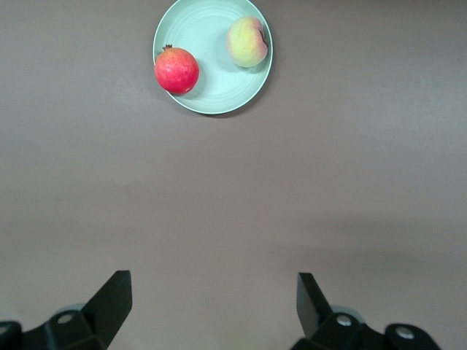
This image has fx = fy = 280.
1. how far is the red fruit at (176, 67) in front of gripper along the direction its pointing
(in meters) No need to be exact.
0.35
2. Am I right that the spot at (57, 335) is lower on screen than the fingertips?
yes
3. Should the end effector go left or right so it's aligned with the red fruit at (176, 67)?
left
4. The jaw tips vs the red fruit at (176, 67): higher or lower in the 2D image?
lower
